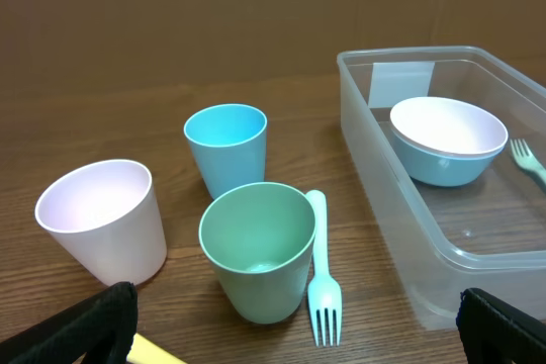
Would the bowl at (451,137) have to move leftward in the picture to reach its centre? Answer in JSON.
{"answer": "yes"}
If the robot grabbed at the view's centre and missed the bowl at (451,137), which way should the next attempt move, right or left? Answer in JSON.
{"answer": "right"}
